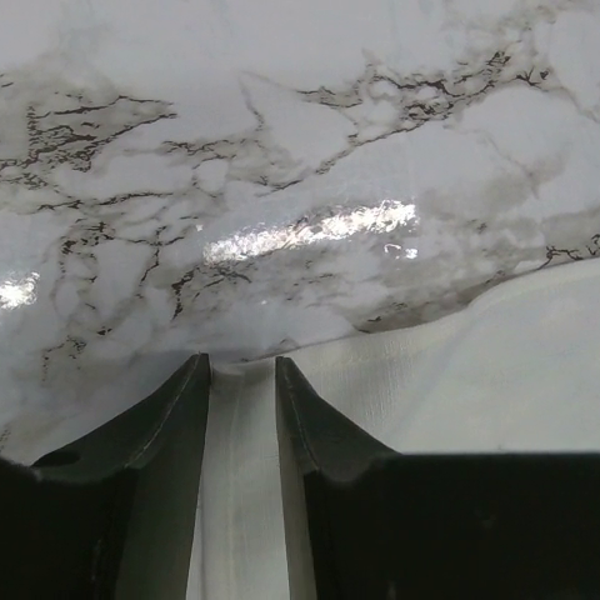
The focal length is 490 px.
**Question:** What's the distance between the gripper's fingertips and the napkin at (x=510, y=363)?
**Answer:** 11.3 cm.

